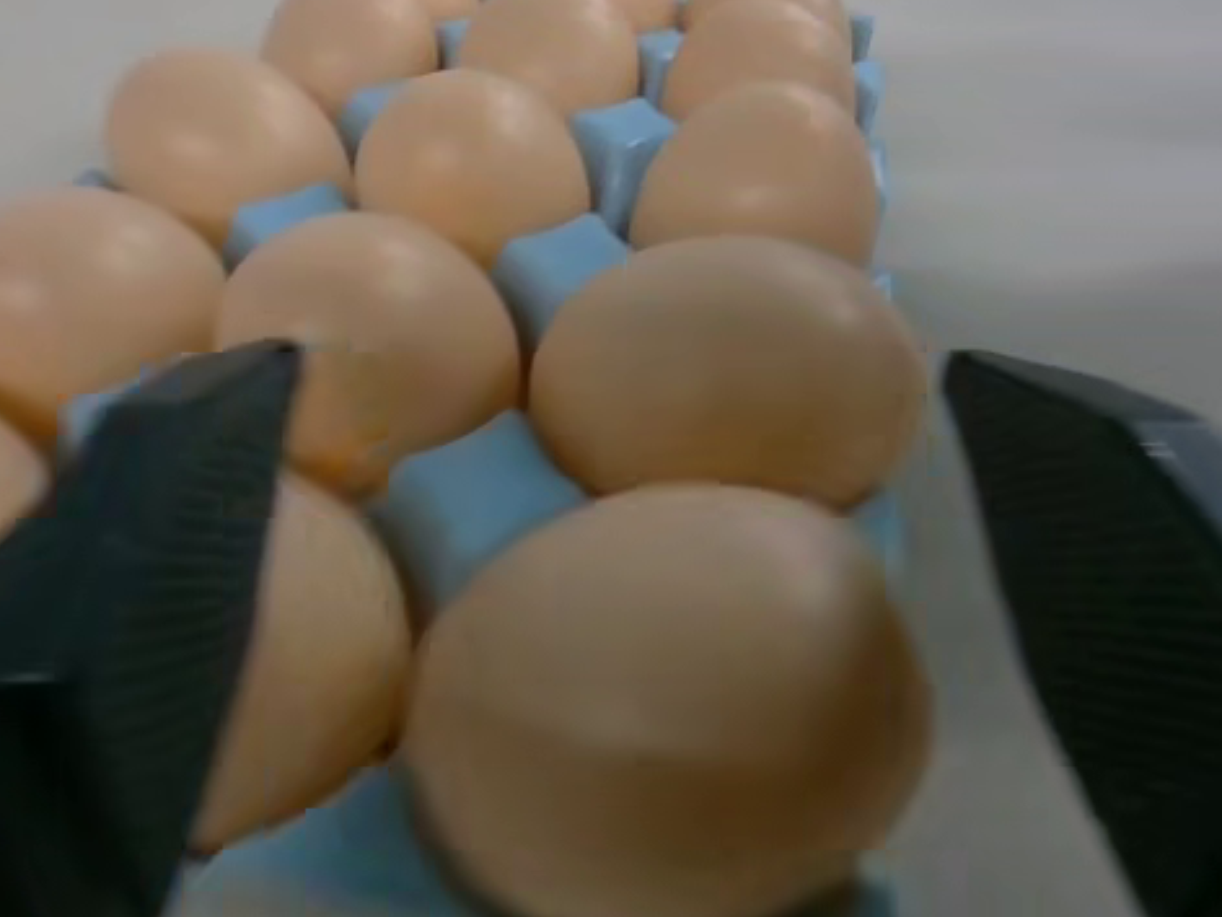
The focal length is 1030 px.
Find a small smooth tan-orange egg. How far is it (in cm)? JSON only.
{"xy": [661, 739], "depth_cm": 7.8}
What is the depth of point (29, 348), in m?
0.14
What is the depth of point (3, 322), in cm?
14.3
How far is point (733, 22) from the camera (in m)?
0.22
